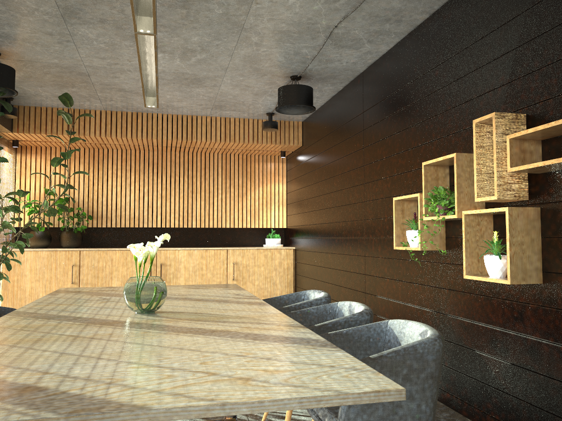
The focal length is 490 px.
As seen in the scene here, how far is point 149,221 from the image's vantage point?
29.4 ft

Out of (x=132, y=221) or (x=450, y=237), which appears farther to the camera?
(x=132, y=221)

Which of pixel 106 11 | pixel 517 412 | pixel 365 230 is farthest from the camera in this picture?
pixel 365 230

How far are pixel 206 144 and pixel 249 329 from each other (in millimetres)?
6081

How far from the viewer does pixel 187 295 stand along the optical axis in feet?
14.3

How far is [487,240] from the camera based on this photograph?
10.9ft

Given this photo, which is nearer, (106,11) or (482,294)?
(482,294)

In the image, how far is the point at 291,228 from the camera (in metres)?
9.22

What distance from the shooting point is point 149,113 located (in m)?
7.97

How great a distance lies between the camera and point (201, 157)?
927 cm

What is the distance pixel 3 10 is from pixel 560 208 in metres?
4.80

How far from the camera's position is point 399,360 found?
8.00 feet

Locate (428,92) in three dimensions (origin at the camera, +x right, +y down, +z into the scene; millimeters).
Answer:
(1367, -1088, 4497)

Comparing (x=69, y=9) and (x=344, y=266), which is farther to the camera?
(x=344, y=266)

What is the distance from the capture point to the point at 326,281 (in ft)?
23.7

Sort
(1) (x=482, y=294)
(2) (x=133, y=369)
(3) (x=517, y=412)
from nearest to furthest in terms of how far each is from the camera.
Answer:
(2) (x=133, y=369) < (3) (x=517, y=412) < (1) (x=482, y=294)

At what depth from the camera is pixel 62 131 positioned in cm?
767

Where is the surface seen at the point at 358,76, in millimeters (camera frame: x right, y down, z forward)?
(974, -1694, 6146)

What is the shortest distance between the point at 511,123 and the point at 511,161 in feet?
1.08

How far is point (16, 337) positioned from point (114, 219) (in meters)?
6.56

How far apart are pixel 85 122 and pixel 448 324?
246 inches

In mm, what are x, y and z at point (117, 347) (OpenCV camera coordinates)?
(-762, 640, 2264)

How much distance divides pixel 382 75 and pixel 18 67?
170 inches
